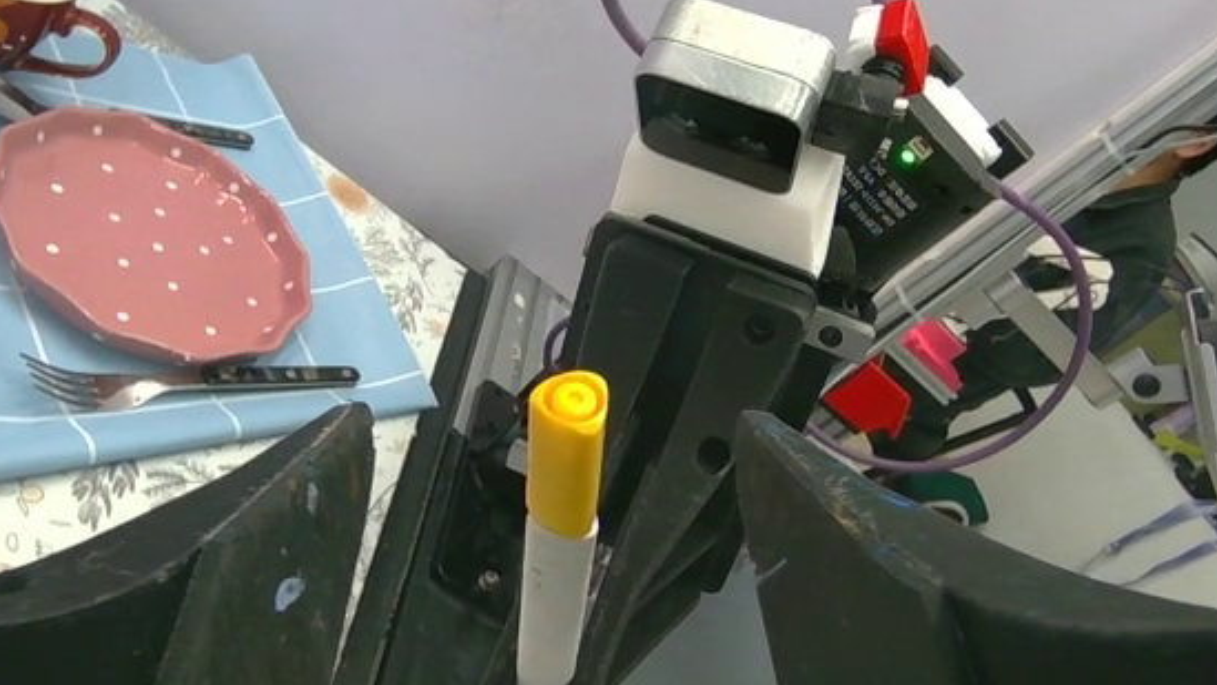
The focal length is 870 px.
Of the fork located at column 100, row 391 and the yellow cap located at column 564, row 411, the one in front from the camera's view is the yellow cap.
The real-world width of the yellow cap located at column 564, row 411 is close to 1.2 cm.
